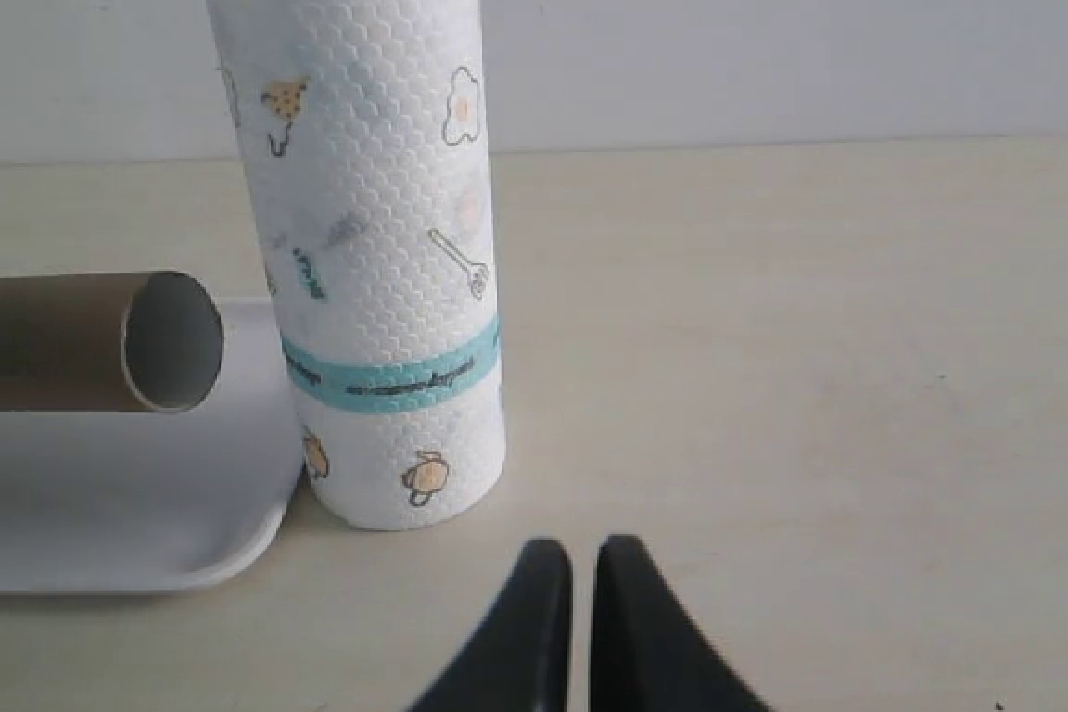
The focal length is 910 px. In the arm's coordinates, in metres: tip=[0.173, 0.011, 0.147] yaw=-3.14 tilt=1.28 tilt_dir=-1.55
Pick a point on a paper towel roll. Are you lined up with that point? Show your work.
Paper towel roll: pixel (347, 49)
Spot straight below the gripper: below the image
Offset right in the image: about -0.068 m
Offset up in the image: about 0.187 m
Image right, in the arm's axes = (cos(yaw), sin(yaw)) = (cos(-3.14), sin(-3.14)) = (-1.000, -0.002)
Image up, in the arm's axes = (-sin(yaw), cos(yaw)) = (0.002, -1.000)
Move = offset right * image right + offset up * image up = -0.068 * (-1.000, -0.002) + 0.187 * (0.002, -1.000) = (0.068, -0.187) m
New position = tip + move = (0.173, 0.011) + (0.068, -0.187) = (0.241, -0.176) m
Length of the move = sqrt(0.068^2 + (-0.187)^2) = 0.199 m
Lined up (within 0.02 m)? 0.199 >= 0.02, so no
